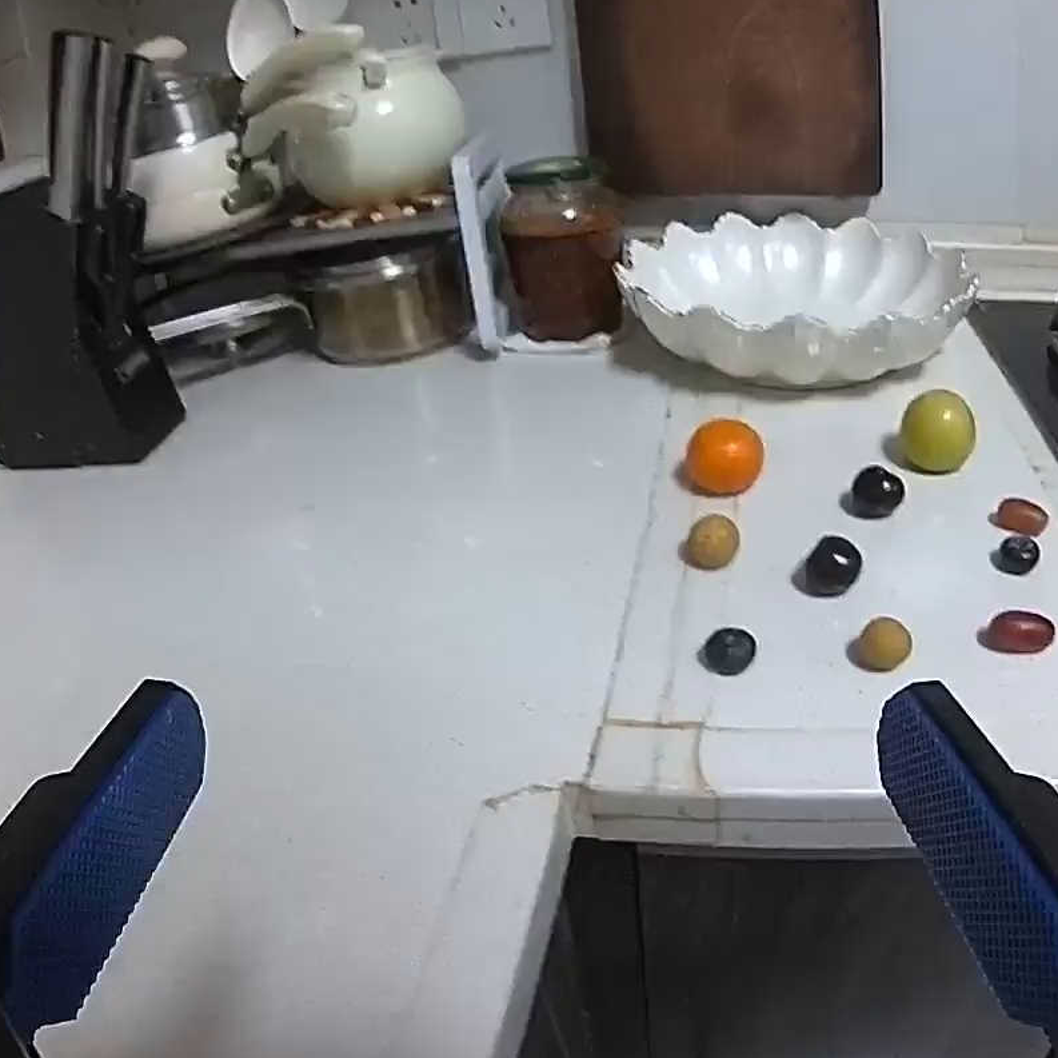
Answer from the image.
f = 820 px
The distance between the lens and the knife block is 55.0 centimeters.
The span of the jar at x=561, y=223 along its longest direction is 14.9 centimeters.
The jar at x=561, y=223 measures 9.2 centimeters across.
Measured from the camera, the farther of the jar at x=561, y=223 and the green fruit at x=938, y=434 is the jar.
